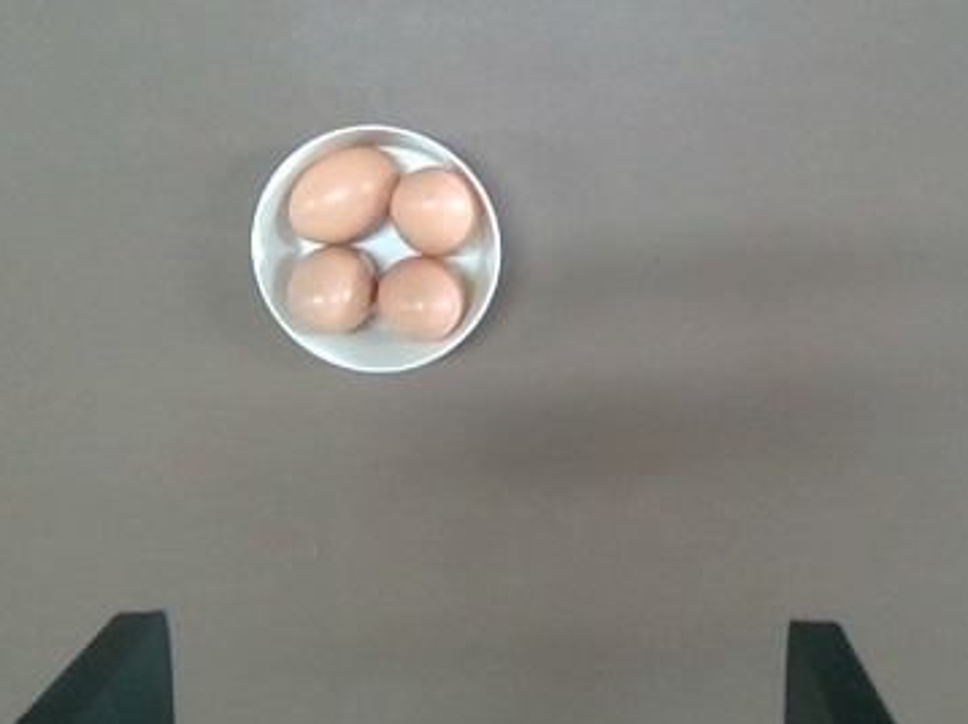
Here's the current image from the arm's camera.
tool tip to the egg at pixel (339,198), distance please
Measure in cm.
36.1
Lateral shift needed to align the end effector with the white bowl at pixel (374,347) (cm)? Count left as positive.
7.6
How far forward must the end effector still travel before its fingertips draw even with the white bowl (cm)?
35.0
